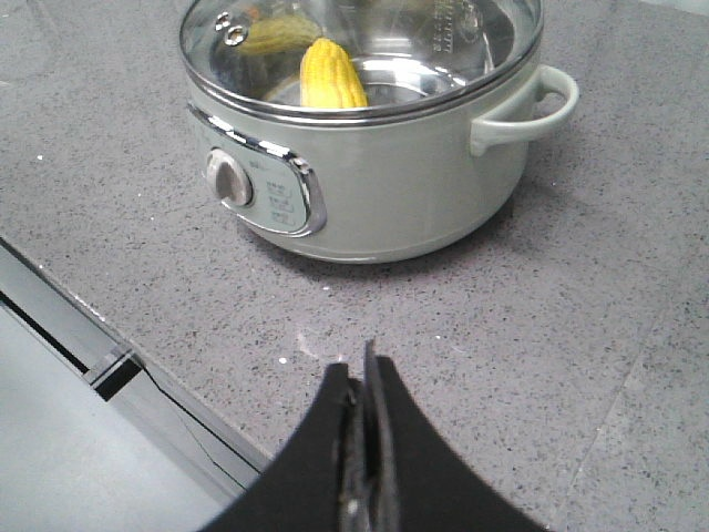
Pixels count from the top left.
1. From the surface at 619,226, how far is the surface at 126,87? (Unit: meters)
0.507
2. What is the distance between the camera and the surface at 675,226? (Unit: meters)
0.402
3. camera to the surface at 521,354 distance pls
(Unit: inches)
13.5
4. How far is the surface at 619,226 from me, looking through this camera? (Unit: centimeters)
40.6
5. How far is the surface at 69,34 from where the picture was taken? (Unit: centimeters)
68.9
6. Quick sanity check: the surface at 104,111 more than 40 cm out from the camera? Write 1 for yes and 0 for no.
1
